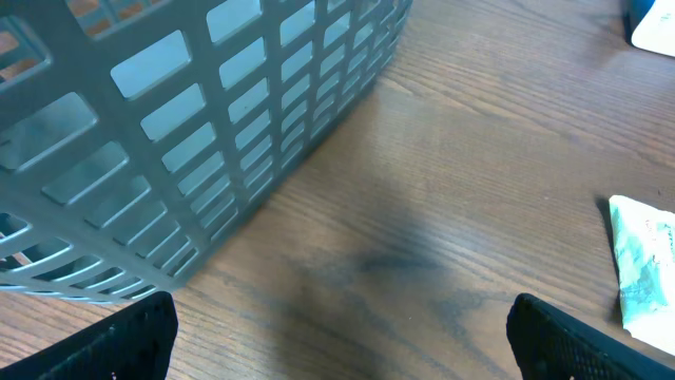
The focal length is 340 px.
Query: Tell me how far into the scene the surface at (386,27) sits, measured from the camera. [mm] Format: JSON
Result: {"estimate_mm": 261}
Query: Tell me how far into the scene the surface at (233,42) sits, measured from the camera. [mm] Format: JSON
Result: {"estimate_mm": 130}
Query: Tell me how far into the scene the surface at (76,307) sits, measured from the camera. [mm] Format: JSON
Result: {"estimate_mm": 234}
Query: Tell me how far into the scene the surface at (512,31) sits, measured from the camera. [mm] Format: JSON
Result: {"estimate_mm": 435}
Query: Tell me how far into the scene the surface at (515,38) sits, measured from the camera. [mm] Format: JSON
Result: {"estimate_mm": 427}
